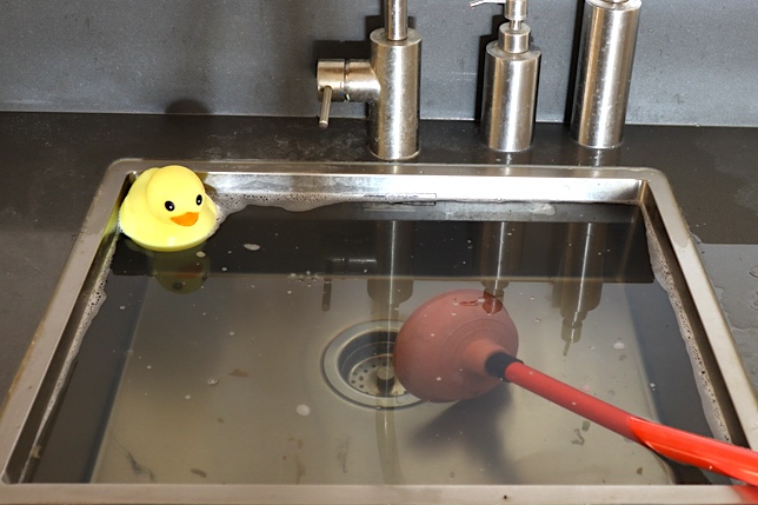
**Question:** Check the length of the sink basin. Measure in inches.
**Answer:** 20.0

